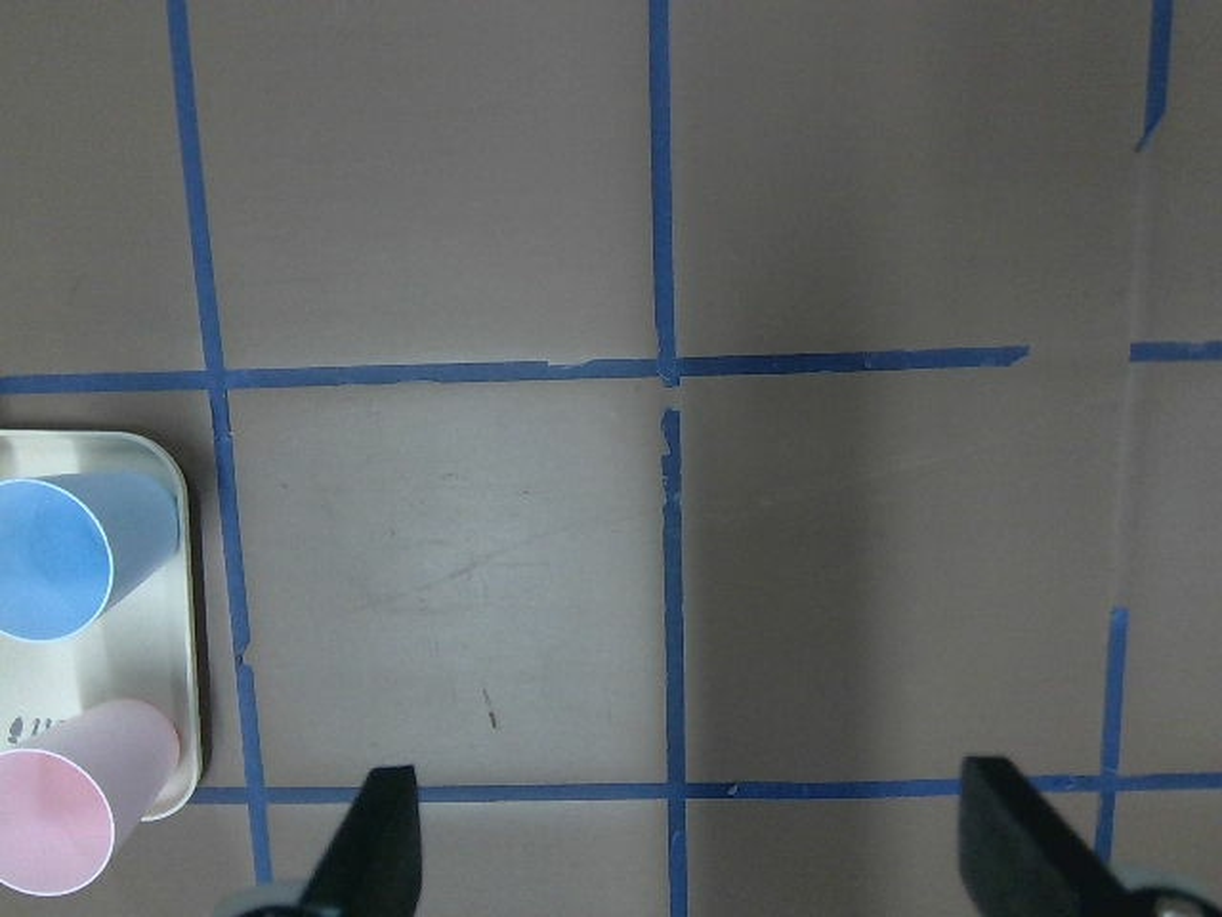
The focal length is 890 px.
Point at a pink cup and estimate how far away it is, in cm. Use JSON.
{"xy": [73, 797], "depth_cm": 47.4}
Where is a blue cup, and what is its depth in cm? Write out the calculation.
Position in the image: (52, 564)
Edges: (89, 474), (89, 625)
Apparent size = 625 - 474 = 151 px
Physical size ≈ 7.1 cm
Depth = focal length × physical size / apparent size = 890 × 7.1 / 151 = 41.8 cm
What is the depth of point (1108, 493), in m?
0.468
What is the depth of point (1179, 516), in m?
0.469
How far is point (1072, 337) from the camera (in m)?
0.455
